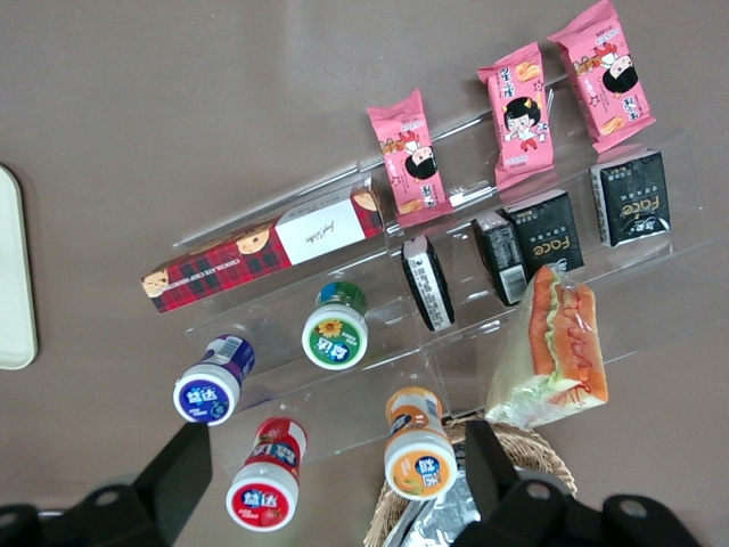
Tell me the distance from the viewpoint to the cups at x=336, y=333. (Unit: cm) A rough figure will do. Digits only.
36
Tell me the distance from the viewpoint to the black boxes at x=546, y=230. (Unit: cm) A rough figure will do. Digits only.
38
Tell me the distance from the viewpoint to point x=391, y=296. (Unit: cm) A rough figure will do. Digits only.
51
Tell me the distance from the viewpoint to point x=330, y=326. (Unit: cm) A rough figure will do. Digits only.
36
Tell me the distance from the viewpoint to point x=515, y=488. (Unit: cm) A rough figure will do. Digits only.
10
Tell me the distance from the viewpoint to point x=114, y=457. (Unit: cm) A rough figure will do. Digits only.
62
